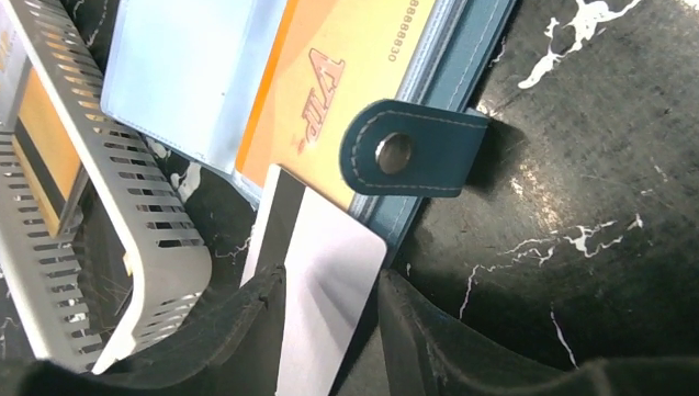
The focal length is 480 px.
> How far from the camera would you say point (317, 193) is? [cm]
15.3
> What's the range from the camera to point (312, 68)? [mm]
156
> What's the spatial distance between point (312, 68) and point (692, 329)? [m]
0.125
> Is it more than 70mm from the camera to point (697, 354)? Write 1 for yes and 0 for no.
1
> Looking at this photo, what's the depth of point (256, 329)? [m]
0.096
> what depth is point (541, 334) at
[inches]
4.9
